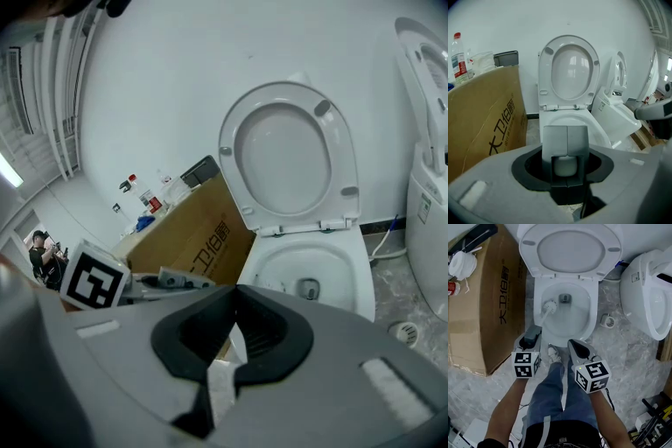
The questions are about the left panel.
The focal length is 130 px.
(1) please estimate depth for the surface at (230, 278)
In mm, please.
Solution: 623 mm
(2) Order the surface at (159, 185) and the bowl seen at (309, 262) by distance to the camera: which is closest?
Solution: The bowl seen at (309, 262)
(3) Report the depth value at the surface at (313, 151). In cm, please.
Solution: 24.3 cm
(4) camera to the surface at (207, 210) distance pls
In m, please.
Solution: 0.576 m
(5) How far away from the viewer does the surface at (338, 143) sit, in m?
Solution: 0.193 m
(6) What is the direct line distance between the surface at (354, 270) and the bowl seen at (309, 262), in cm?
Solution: 18.2 cm
